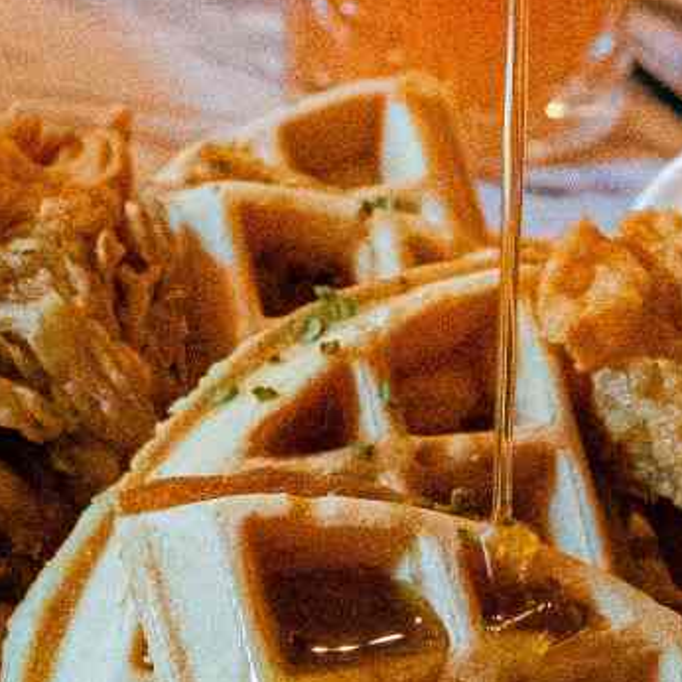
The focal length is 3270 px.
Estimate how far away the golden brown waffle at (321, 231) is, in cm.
54.4
